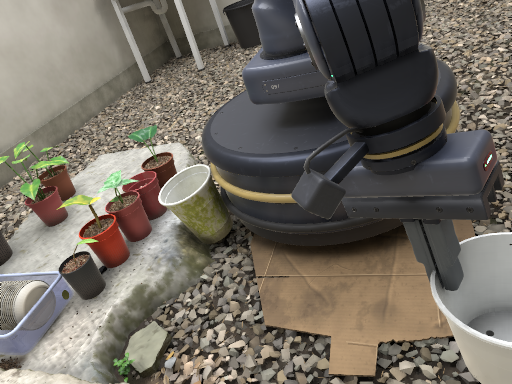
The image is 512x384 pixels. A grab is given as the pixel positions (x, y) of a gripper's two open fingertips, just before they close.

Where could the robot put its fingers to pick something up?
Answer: [[62, 285], [100, 260]]

